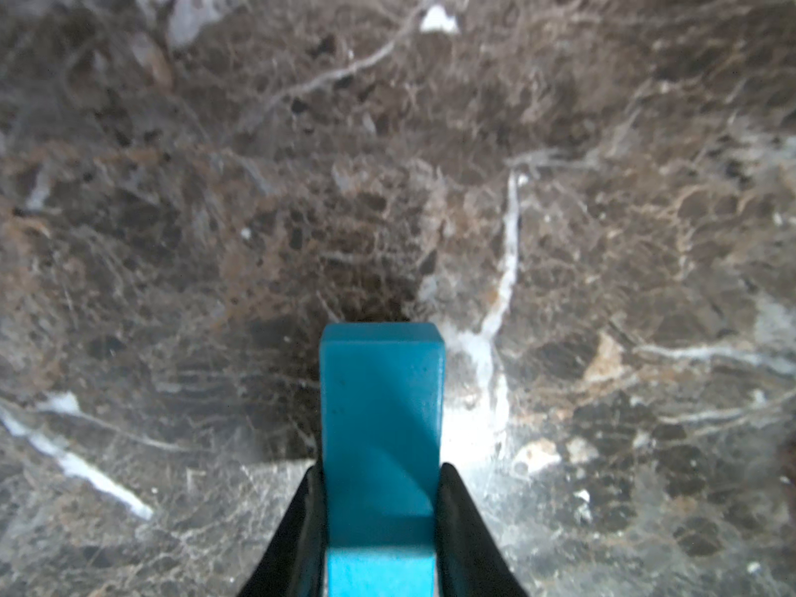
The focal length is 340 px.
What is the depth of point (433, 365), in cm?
7.8
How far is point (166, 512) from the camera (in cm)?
10.5
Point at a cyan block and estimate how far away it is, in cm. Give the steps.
Pixel: (383, 361)
Edge pixels: (322, 460), (439, 460)
Size in pixels = 439 - 322 = 117 px
Physical size ~ 2.8 cm
Distance from the camera = focal length * physical size / size in pixels = 340 * 2.8 / 117 = 8.1 cm
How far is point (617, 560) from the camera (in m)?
0.118
